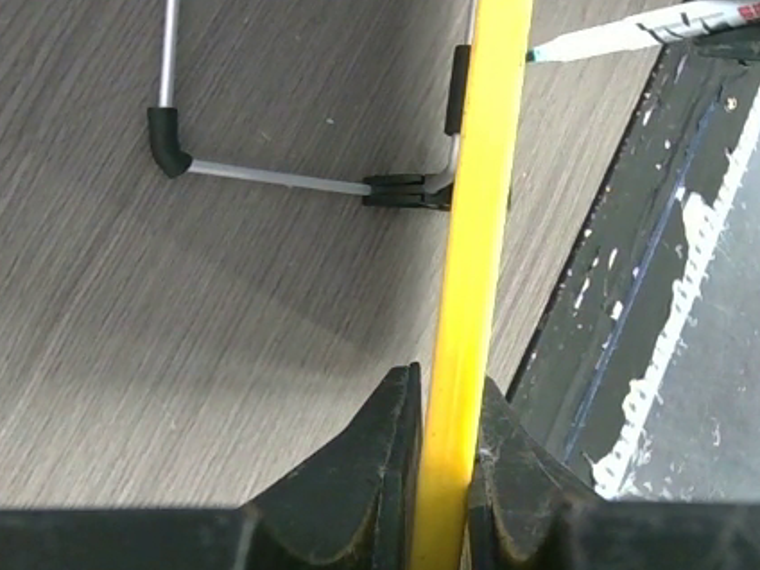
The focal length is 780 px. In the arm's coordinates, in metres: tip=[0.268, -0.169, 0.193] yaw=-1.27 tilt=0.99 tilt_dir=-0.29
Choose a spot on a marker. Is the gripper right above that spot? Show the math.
Marker: at (685, 20)
Spot straight below the gripper: (124, 300)
Offset right in the image ≈ 0.120 m
Offset up in the image ≈ 0.090 m
Image right, in the arm's axes = (cos(yaw), sin(yaw)) = (cos(-1.27), sin(-1.27)) = (0.296, -0.955)
Image up, in the arm's axes = (-sin(yaw), cos(yaw)) = (0.955, 0.296)
Move = offset right × image right + offset up × image up = 0.120 × (0.296, -0.955) + 0.090 × (0.955, 0.296) = (0.121, -0.088) m
New position = tip + move = (0.268, -0.169) + (0.121, -0.088) = (0.389, -0.257) m
Length of the move = √(0.121² + (-0.088)²) = 0.150 m
Lined up (within 0.02 m)? 0.150 ≥ 0.02, so no
